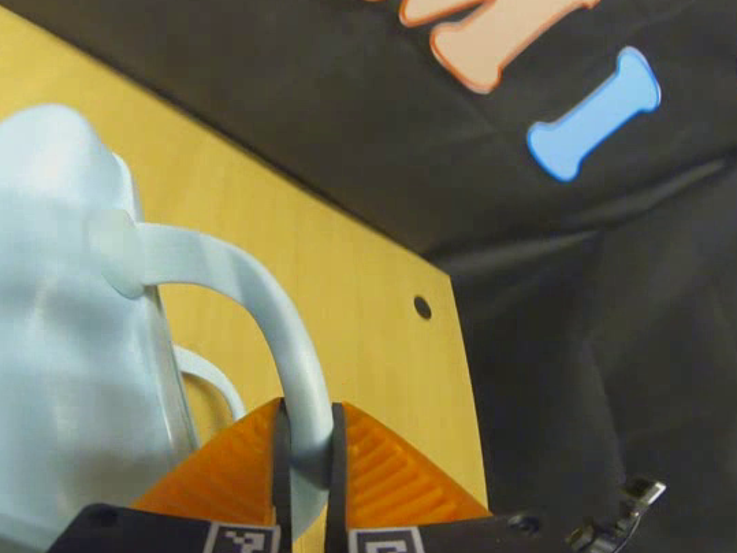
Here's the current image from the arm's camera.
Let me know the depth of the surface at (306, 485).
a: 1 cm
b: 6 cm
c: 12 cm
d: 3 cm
c
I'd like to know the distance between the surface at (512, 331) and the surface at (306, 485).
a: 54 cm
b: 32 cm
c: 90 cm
c
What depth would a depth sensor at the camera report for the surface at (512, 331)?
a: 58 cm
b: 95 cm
b
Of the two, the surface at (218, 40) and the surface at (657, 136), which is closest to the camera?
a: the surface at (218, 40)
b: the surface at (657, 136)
a
